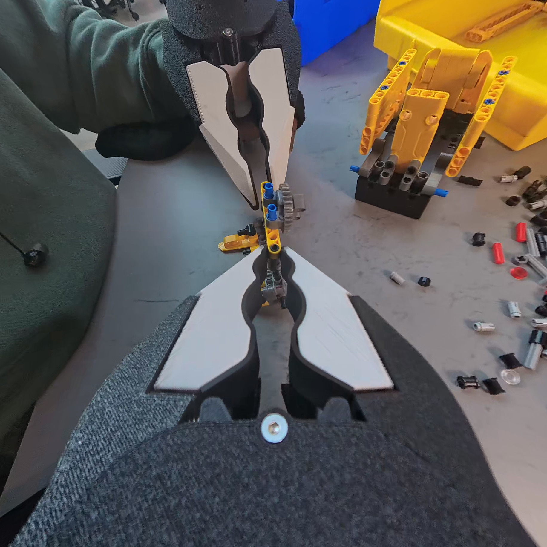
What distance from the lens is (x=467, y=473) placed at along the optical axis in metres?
0.048

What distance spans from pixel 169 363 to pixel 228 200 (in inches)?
8.10

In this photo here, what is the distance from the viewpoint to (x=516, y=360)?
13.8 cm

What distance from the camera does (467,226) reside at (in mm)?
186

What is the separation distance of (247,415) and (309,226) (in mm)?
154

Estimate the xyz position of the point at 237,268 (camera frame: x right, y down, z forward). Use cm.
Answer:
(-1.6, -0.3, 11.2)

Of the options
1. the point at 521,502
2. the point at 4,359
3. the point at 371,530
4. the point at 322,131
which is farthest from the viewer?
the point at 322,131

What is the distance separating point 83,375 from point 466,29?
54.9 centimetres

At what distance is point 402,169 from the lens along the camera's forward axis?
18.5 centimetres

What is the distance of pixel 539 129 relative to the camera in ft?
0.607

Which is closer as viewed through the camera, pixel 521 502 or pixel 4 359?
pixel 521 502

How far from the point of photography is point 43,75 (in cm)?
27.0

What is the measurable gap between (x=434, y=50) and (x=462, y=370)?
0.230 m

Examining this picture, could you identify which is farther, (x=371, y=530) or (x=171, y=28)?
(x=171, y=28)

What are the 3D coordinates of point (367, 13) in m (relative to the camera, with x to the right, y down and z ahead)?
(0.134, -0.370, 0.336)

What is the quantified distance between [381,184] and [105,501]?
21.5cm

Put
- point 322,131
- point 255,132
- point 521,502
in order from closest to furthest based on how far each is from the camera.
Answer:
point 521,502 → point 255,132 → point 322,131

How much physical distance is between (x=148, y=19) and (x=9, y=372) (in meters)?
3.866

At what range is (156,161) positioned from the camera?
300 millimetres

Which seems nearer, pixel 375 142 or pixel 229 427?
pixel 229 427

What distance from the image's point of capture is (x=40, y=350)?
0.596ft

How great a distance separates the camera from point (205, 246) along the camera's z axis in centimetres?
22.8

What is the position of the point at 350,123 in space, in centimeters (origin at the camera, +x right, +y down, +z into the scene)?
(8.6, -16.5, 26.2)
